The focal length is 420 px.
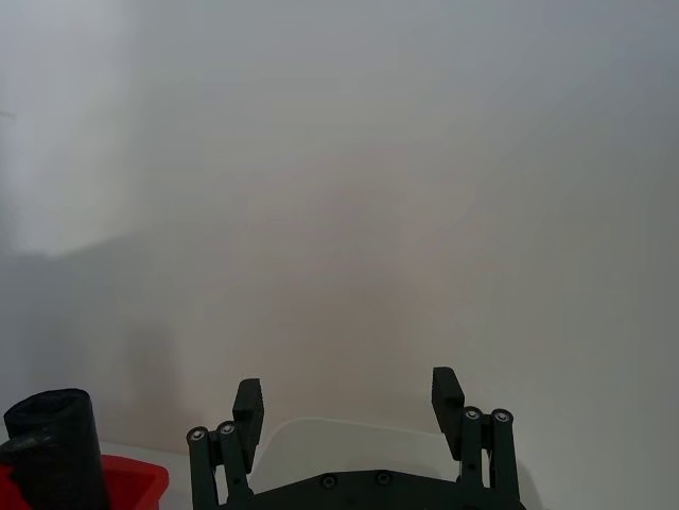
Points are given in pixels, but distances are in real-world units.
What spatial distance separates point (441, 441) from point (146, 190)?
335 mm

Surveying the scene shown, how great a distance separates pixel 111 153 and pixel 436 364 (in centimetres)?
35.2

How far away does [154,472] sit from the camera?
34.3cm

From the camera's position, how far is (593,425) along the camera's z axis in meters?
0.37

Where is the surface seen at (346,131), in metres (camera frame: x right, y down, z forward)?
(0.007, -0.100, 0.337)

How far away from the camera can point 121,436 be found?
1.517ft

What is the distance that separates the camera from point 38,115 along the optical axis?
38.0 centimetres

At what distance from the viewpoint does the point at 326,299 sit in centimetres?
37.9

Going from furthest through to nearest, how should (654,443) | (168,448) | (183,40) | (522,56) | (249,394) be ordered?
1. (168,448)
2. (654,443)
3. (183,40)
4. (522,56)
5. (249,394)

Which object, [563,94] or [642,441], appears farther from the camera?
[642,441]

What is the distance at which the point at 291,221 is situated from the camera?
365 mm

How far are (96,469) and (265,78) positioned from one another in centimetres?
31.5

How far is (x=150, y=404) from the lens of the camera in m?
0.45

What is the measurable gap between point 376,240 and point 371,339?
0.304ft

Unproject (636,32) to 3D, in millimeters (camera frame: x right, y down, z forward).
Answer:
(205, -153, 284)

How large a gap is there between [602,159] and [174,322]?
1.307 ft

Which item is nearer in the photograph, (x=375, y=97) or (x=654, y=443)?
(x=375, y=97)

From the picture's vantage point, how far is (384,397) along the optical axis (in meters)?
0.40

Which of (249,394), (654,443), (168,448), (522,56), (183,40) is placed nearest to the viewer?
(249,394)

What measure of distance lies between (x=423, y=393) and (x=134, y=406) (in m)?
0.31

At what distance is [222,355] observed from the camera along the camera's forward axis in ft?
1.36

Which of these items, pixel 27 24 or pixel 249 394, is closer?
pixel 249 394

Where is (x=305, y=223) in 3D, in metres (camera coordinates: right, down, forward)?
(-0.028, -0.028, 0.364)
